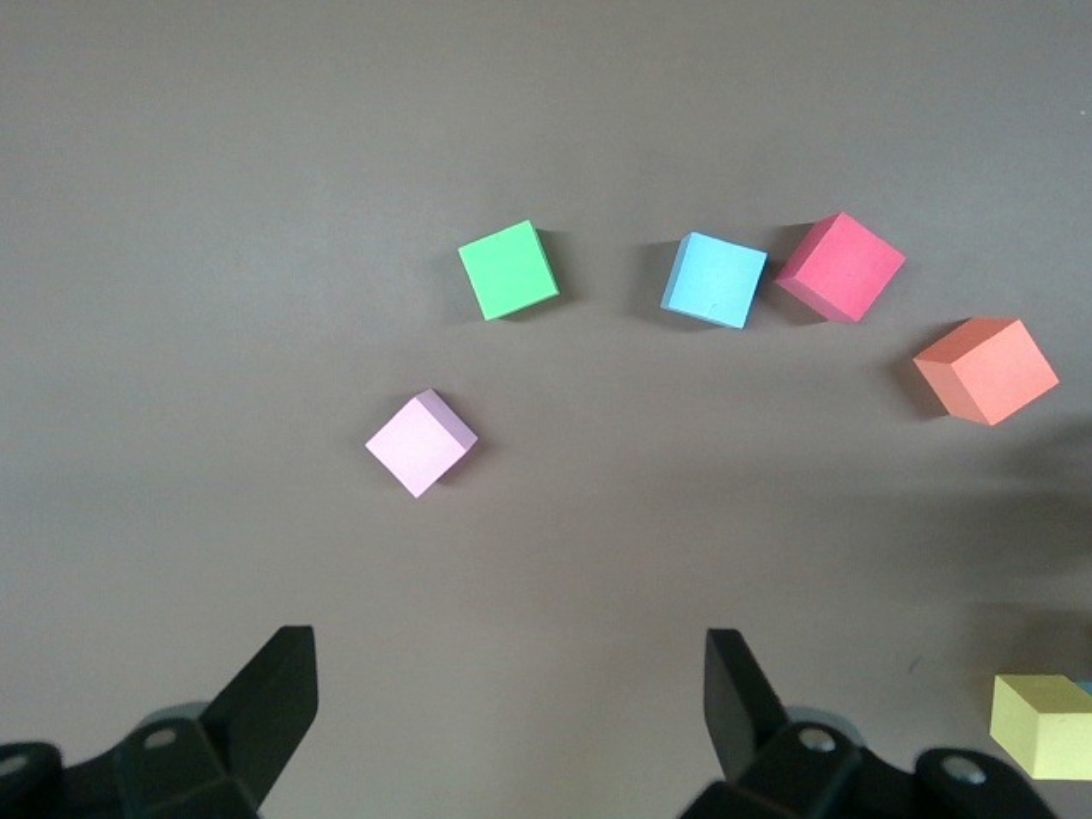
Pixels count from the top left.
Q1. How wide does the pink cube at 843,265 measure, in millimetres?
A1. 71 mm

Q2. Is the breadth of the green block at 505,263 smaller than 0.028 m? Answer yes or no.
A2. no

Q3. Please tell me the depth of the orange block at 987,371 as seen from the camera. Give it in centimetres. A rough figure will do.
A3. 51 cm

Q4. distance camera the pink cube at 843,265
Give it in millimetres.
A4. 502 mm

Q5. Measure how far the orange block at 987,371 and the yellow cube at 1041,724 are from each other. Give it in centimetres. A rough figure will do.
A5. 31 cm

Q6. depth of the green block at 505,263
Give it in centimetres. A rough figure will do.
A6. 51 cm

